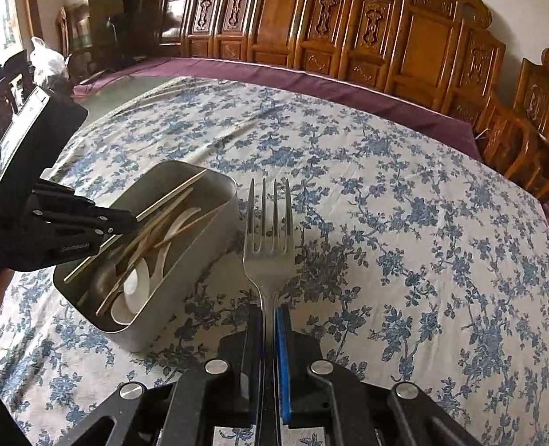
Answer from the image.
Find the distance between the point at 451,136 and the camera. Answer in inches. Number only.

31.4

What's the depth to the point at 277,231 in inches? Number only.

5.8

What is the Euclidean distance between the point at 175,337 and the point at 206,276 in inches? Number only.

2.8

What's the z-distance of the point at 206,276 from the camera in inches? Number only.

10.7

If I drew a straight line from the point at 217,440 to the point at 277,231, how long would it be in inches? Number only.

6.9

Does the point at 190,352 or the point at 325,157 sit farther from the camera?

point at 325,157

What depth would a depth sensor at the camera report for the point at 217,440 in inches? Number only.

6.5

